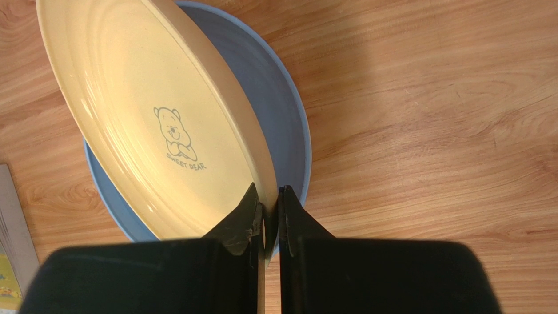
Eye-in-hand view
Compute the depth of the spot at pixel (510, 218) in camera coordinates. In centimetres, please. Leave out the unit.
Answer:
20.2
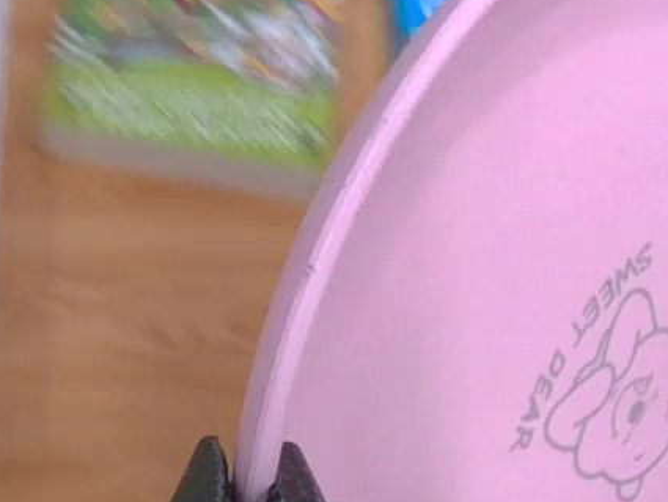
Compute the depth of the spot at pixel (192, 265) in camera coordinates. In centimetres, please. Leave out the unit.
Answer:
45.9
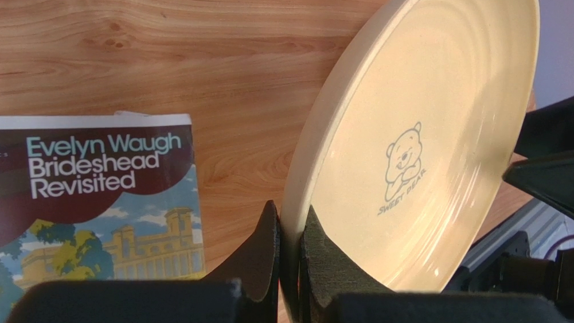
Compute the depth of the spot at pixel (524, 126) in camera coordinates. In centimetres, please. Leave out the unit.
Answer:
26.8
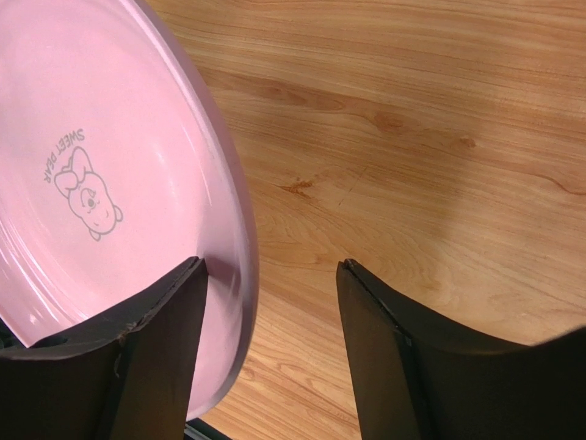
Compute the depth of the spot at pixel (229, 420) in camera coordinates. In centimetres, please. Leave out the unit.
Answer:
30.5
